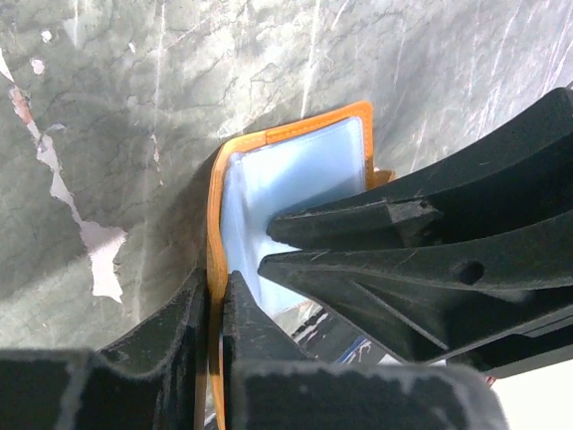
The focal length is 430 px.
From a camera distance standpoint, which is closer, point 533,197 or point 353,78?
point 533,197

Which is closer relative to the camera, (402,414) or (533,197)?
(402,414)

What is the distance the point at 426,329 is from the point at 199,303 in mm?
101

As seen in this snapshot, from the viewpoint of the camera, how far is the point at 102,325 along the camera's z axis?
0.164 meters

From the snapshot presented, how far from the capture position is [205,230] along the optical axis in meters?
0.187

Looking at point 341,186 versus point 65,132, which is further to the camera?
point 341,186

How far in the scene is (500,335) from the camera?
0.498ft

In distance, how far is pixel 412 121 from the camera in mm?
286

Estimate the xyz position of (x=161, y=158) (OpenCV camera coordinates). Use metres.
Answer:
(-0.047, -0.021, 0.158)

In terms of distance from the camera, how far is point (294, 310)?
264 mm

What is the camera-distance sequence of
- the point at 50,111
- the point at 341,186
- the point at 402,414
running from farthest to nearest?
the point at 341,186, the point at 50,111, the point at 402,414

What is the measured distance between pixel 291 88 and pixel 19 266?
133mm

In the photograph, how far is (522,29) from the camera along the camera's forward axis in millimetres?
362

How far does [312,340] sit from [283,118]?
16.2cm

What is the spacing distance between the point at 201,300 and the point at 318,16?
142 mm

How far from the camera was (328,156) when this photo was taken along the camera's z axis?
0.685 feet

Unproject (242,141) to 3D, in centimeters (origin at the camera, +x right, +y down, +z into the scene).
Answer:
(-1.9, -3.1, 18.3)

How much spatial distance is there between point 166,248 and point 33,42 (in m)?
0.090

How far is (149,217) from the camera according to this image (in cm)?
16.3

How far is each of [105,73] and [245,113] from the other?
6.3 cm

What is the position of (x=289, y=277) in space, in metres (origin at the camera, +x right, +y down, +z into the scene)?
(0.001, 0.026, 0.178)

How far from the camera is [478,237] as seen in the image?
180mm

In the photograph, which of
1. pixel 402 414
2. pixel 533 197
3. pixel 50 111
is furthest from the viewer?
pixel 533 197
